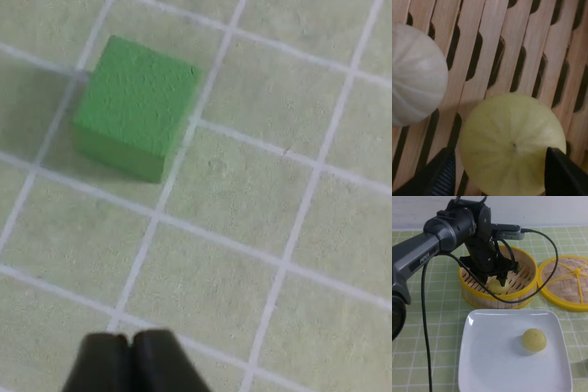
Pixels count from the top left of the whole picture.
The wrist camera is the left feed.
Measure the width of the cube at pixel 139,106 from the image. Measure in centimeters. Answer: 3.6 centimeters
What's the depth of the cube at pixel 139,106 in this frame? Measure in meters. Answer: 0.275 meters
